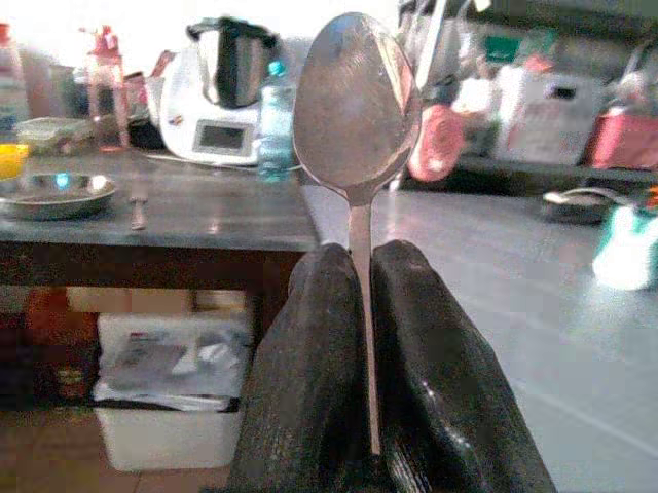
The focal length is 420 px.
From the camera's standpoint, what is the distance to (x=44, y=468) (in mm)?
1003

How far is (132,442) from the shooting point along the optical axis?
987 millimetres

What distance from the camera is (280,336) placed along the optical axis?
0.222 feet

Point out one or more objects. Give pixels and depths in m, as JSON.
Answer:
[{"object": "spoon", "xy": [354, 103], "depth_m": 0.122}]

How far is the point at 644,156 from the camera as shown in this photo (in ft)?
3.251

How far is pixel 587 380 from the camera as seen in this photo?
12.93 inches

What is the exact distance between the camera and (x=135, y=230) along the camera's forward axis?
550 millimetres

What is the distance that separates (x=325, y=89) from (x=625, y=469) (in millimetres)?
286

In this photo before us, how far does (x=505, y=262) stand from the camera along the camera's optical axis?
56.3cm

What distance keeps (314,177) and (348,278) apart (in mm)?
55

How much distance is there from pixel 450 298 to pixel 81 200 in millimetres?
598

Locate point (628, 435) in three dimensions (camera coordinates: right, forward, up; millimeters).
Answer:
(201, 276, -131)

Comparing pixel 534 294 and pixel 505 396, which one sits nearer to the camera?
pixel 505 396

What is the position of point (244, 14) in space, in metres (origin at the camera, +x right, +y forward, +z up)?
(-0.213, 1.057, 0.576)

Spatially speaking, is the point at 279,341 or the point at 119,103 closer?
the point at 279,341

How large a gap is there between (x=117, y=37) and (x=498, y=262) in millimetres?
926

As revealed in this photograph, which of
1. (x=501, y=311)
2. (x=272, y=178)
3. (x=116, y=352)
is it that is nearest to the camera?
(x=501, y=311)

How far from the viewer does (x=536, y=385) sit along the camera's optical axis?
0.315 meters
